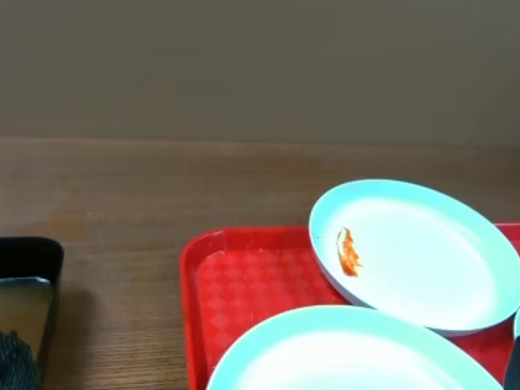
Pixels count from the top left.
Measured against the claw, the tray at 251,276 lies left.
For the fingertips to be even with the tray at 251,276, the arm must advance 0.246m.
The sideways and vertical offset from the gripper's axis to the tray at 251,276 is 0.015m left and 0.156m down.
